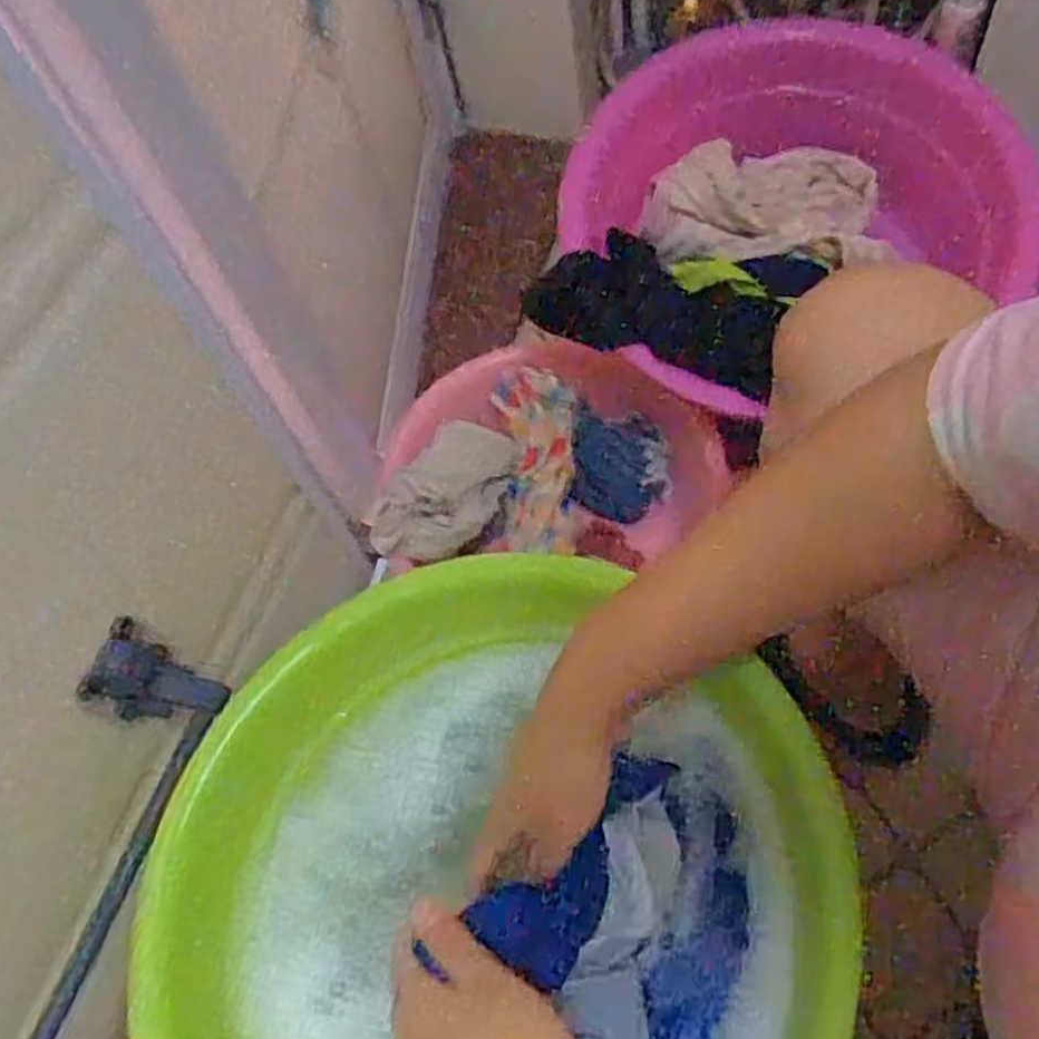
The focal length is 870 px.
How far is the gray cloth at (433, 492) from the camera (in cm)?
83.2
